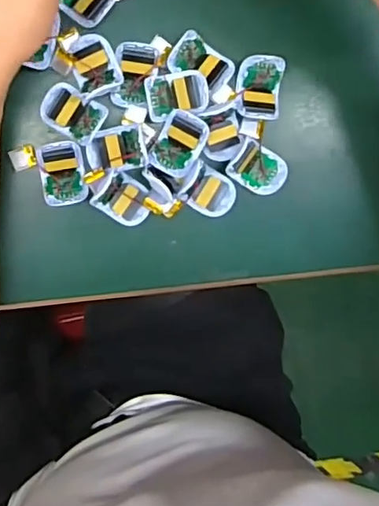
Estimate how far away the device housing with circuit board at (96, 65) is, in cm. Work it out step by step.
Opposite edges: (83, 34), (106, 94)
True span ≈ 4.2 cm
Apparent span = √((106 - 83)² + (94 - 34)²) = 64 px
Focal length ≈ 550 px
Distance = focal length × true span / apparent span = 550 × 4.2 / 64 = 36.1 cm
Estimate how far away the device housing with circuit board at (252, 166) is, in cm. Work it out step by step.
Opposite edges: (236, 154), (284, 183)
True span ≈ 3.8 cm
Apparent span = √((284 - 236)² + (183 - 154)²) = 56 px
Distance = focal length × true span / apparent span = 550 × 3.8 / 56 = 37.3 cm
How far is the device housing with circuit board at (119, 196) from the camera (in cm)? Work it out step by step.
Opposite edges: (103, 185), (148, 216)
True span ≈ 3.7 cm
Apparent span = √((148 - 103)² + (216 - 185)²) = 55 px
Distance = focal length × true span / apparent span = 550 × 3.7 / 55 = 37.0 cm
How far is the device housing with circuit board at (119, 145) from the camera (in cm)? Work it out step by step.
Opposite edges: (86, 147), (145, 147)
True span ≈ 4.0 cm
Apparent span = 145 - 86 = 59 px
Distance = focal length × true span / apparent span = 550 × 4.0 / 59 = 37.3 cm
